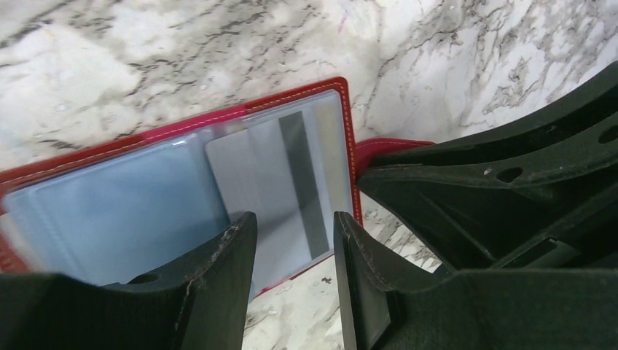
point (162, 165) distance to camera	129 millimeters
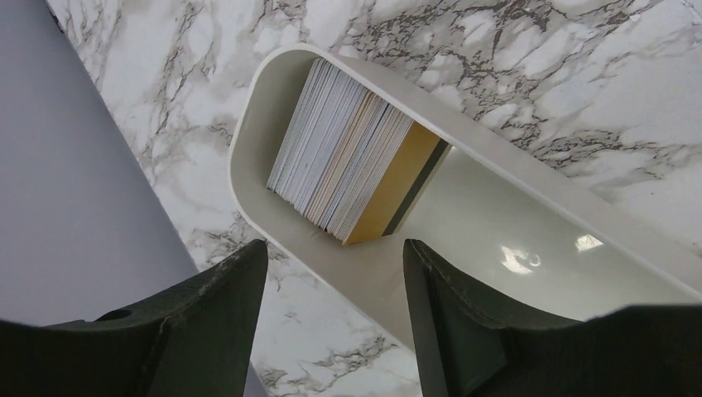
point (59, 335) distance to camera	42 millimeters
